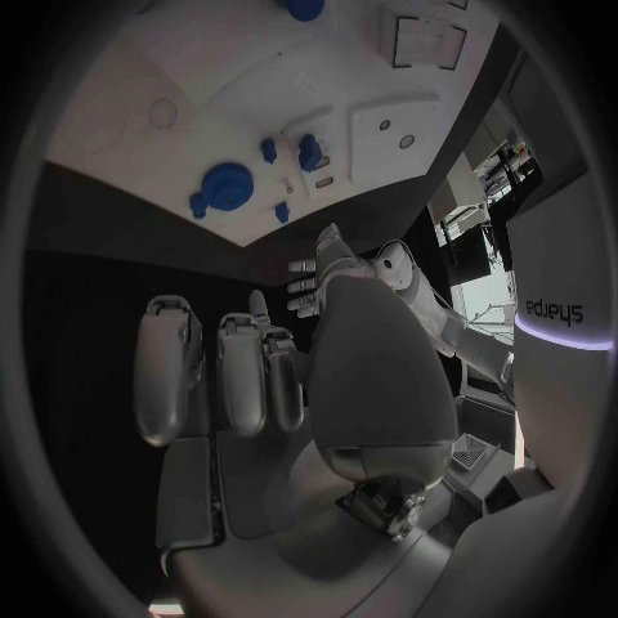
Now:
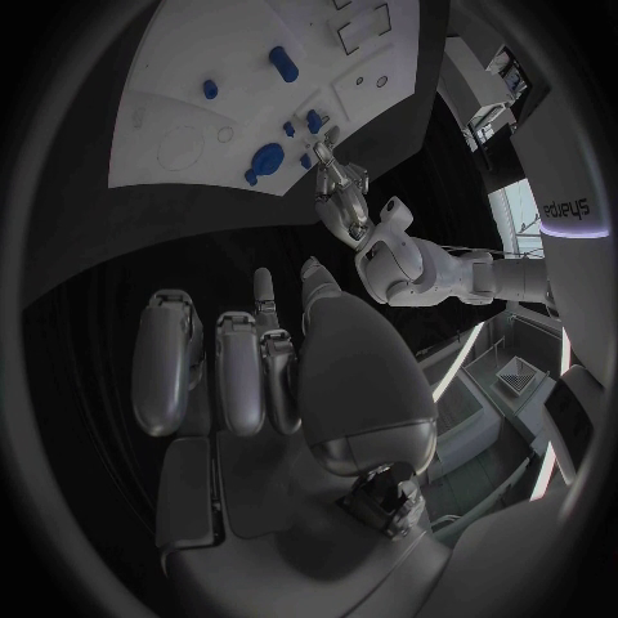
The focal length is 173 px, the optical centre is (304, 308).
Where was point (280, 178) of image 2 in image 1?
[240, 221]
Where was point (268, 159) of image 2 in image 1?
[228, 185]
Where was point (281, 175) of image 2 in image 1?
[242, 218]
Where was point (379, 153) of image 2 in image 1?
[363, 231]
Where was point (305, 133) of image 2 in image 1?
[292, 168]
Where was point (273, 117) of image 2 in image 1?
[250, 119]
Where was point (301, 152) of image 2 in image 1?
[279, 196]
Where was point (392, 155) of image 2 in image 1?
[374, 236]
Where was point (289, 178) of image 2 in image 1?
[253, 227]
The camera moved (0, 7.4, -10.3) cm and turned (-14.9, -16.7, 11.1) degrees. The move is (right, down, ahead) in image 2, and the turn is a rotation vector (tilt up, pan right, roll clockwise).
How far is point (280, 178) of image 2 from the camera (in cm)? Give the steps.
Match in image 1: (240, 221)
Lens distortion: too large to triangulate
Estimated depth ≈ 34.9 cm
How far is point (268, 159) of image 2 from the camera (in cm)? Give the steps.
Match in image 1: (228, 185)
Lens distortion: too large to triangulate
Estimated depth ≈ 25.2 cm
